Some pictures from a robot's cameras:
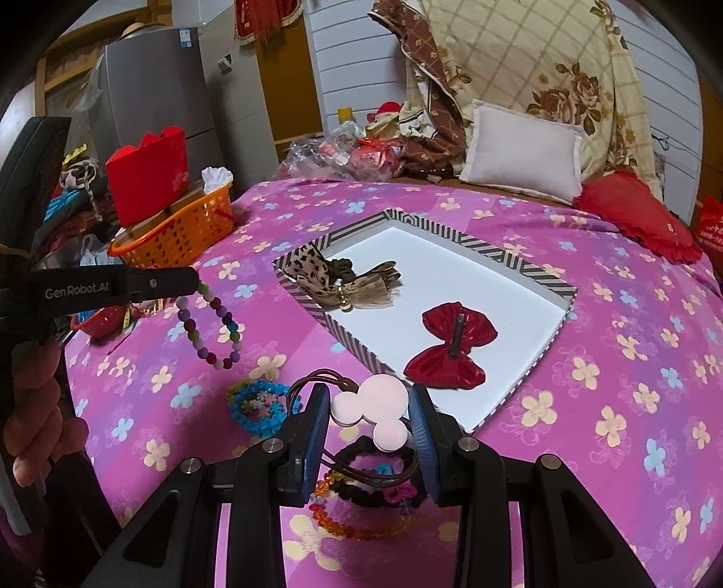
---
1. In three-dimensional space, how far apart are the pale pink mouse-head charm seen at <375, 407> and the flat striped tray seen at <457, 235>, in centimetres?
Approximately 31.9 centimetres
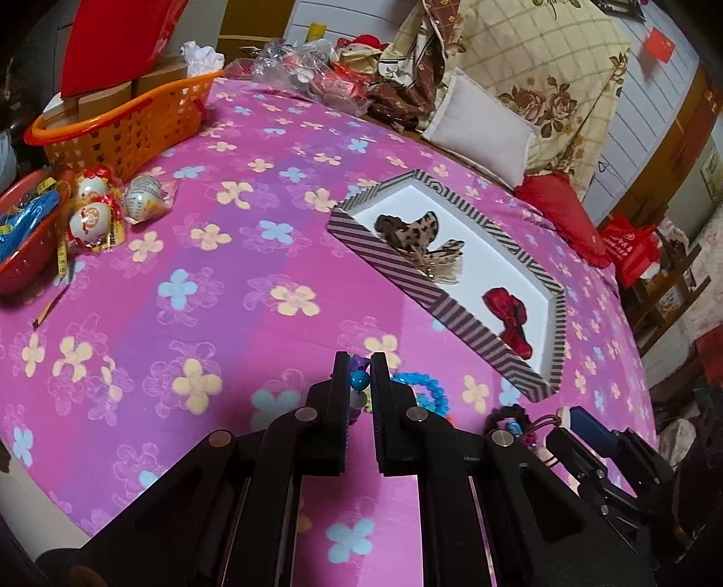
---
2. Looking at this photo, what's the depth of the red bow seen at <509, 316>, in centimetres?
Approximately 31.8 centimetres
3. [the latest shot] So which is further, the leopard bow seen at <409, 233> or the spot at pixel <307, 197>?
The spot at pixel <307, 197>
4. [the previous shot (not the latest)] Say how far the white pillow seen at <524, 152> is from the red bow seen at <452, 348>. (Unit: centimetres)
Approximately 81.2 centimetres
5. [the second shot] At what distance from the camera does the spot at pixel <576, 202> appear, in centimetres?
Approximately 73.5 centimetres
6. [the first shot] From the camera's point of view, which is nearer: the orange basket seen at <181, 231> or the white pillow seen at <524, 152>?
The orange basket
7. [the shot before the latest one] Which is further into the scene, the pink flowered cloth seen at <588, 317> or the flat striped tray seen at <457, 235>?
The flat striped tray
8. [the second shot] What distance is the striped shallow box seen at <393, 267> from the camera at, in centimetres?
Approximately 28.4 centimetres
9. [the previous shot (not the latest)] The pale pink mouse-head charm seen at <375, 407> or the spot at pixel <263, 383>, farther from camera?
The spot at pixel <263, 383>
